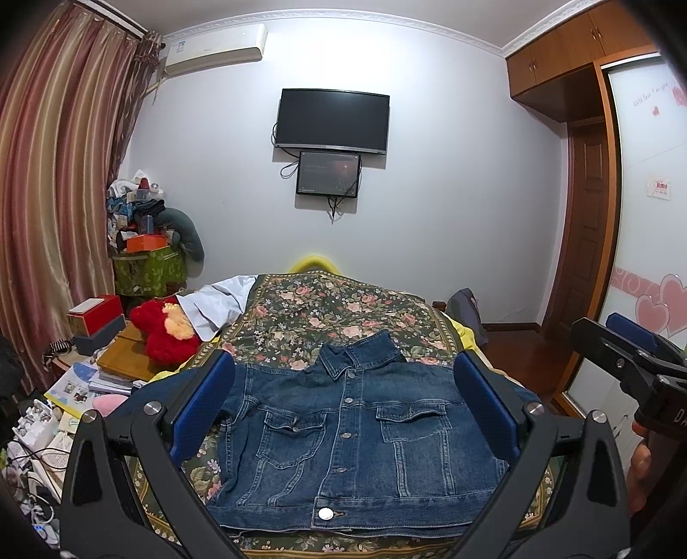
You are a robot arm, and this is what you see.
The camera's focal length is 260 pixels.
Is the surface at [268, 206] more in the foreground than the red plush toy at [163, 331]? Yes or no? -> No.
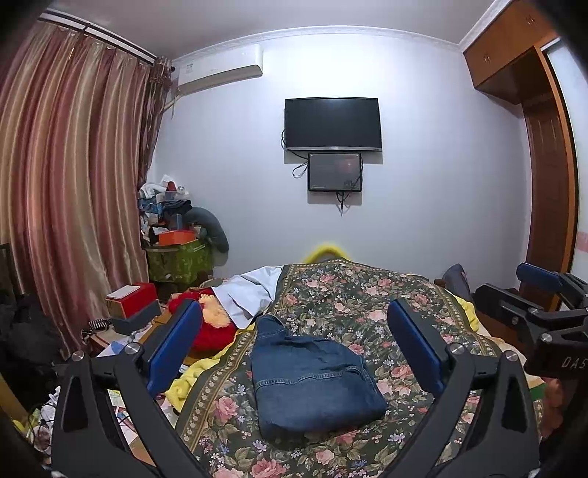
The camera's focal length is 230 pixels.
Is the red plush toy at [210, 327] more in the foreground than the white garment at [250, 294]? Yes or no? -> Yes.
